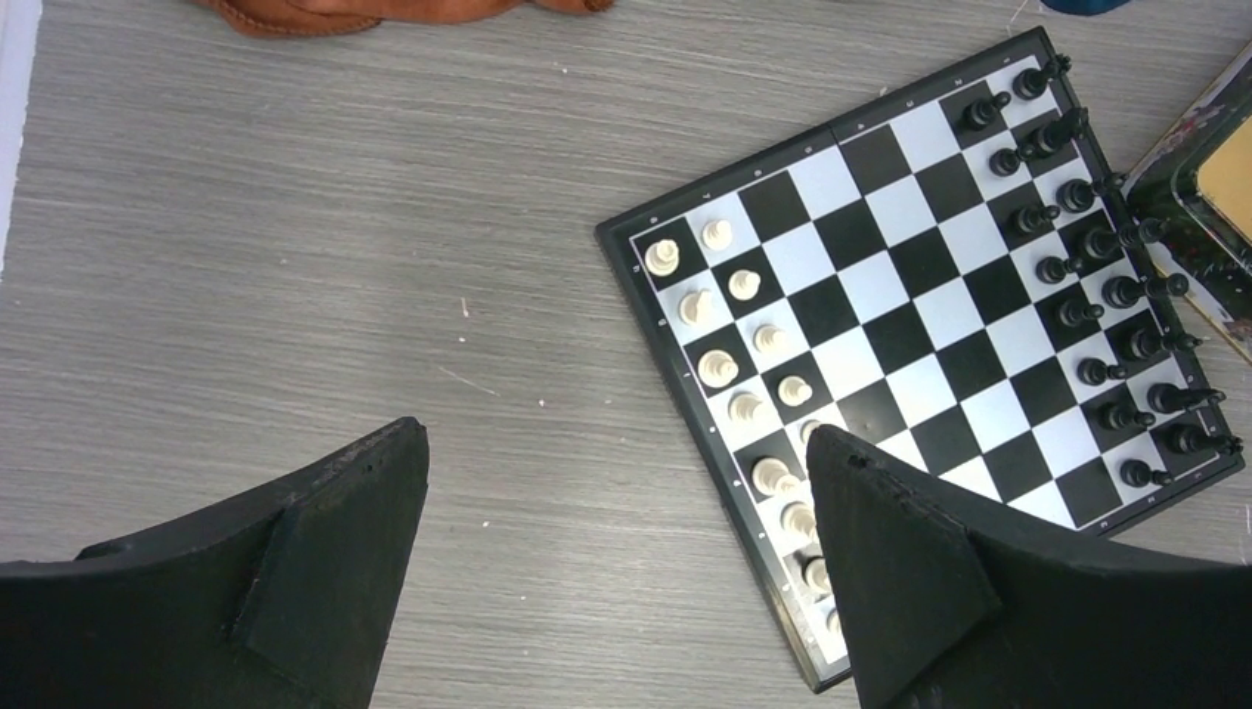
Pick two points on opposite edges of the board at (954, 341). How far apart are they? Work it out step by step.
True size: about 27.6 cm
Edges: (704, 460), (1141, 254)
Size in pixels = sqrt((1141 - 704)^2 + (460 - 254)^2) = 483 px
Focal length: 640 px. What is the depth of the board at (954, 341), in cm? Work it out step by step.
Distance from the camera = focal length * true size / size in pixels = 640 * 27.6 / 483 = 36.6 cm
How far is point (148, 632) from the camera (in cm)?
6.2
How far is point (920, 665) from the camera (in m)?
0.092
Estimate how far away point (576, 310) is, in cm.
35.6
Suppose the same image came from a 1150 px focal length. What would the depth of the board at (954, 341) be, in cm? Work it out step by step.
Distance from the camera = focal length * true size / size in pixels = 1150 * 27.6 / 483 = 65.7 cm
